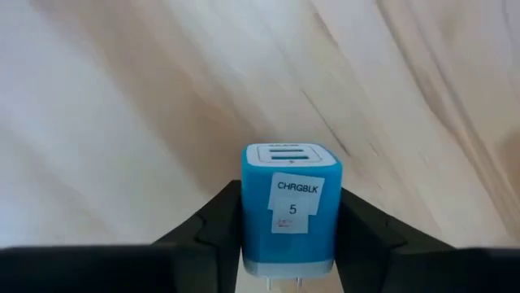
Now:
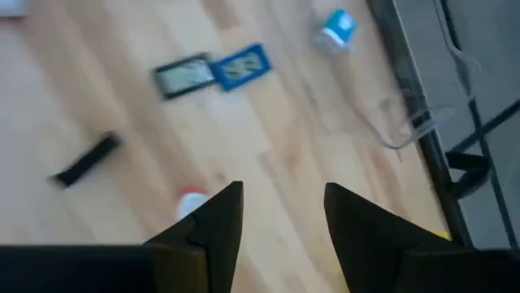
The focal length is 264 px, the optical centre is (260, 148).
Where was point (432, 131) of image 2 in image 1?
out of view
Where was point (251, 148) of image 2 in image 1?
out of view
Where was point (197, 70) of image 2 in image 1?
out of view
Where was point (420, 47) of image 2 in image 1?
out of view
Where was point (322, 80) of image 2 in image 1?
out of view
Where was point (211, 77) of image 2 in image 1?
out of view
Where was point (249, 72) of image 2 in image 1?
out of view
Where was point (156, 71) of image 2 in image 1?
out of view
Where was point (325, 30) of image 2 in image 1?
out of view
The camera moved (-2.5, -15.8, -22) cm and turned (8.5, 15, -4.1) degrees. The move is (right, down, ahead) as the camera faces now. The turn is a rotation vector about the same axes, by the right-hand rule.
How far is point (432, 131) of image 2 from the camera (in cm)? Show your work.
In image 1: out of view, so can't triangulate
Depth ≈ 41.6 cm
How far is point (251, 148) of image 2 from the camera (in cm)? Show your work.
In image 1: out of view, so can't triangulate
Depth ≈ 32.7 cm
